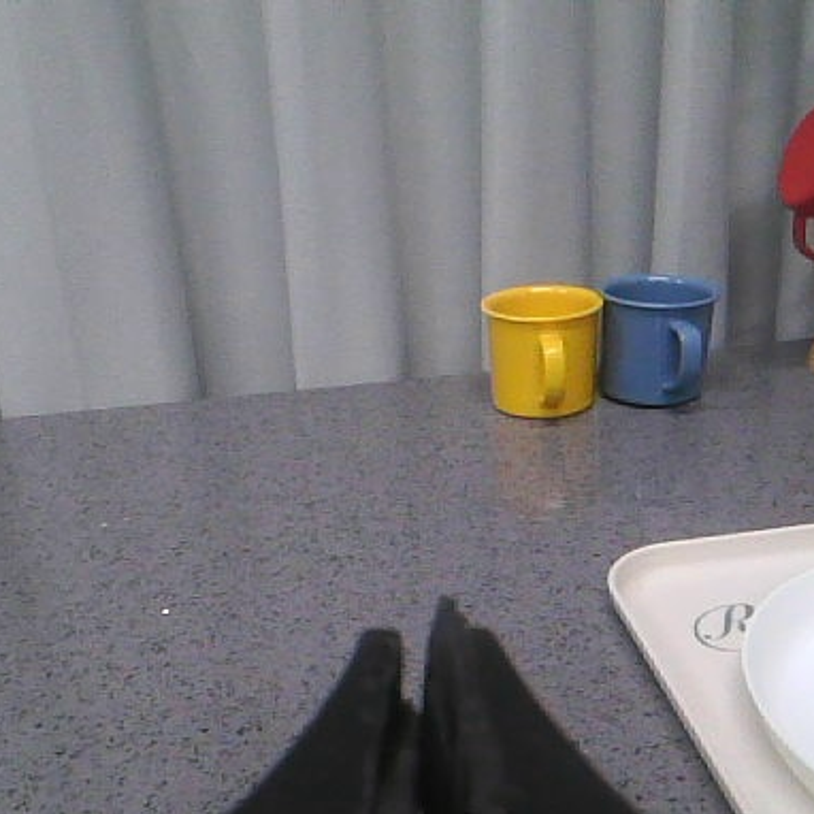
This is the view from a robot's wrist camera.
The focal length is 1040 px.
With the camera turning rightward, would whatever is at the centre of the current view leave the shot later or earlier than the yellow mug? Earlier.
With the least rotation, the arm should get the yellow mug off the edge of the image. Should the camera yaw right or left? Left.
